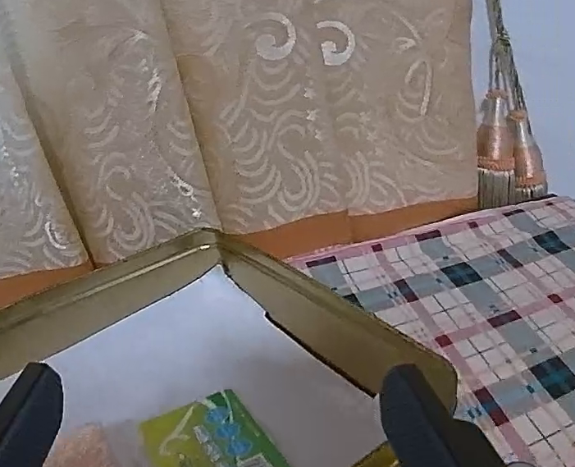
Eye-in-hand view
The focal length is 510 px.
The distance from the tray at [16, 335] to the spot at [258, 204] is 17.8 centimeters.
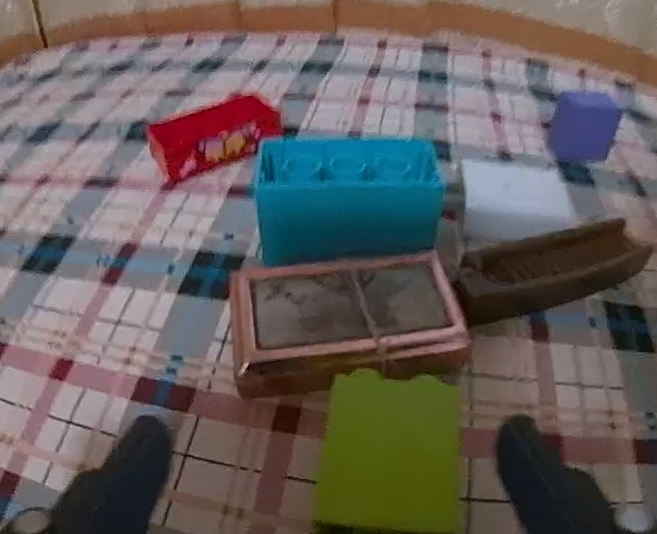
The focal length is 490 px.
The distance from the purple cube at [583, 125] to the red box at [216, 137] is 19.7 centimeters.
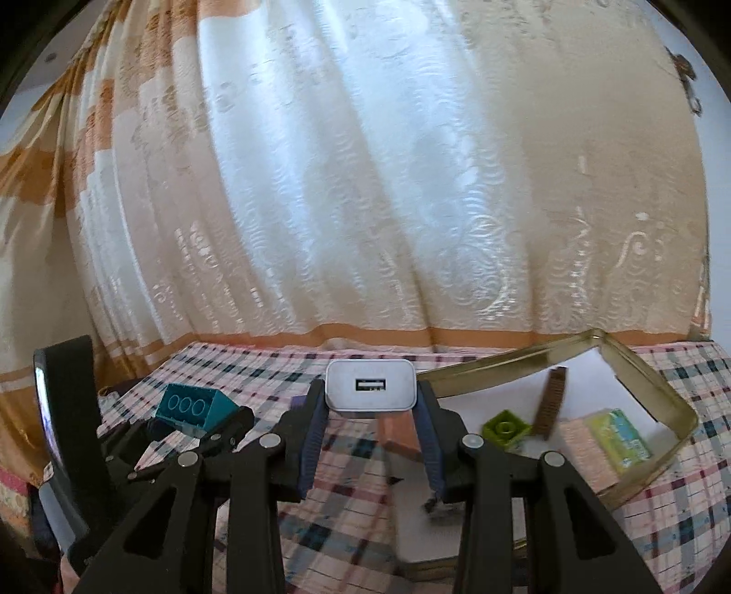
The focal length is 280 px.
The distance from the spot at [259, 357] to the white USB charger at [371, 385] is 45.5 centimeters.
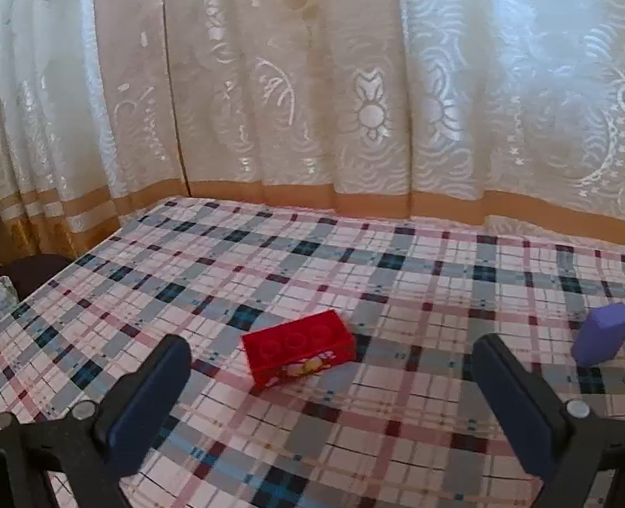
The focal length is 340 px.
The distance from the red block at [299, 352] to the plaid cloth at [340, 444] is 5.9 centimeters.
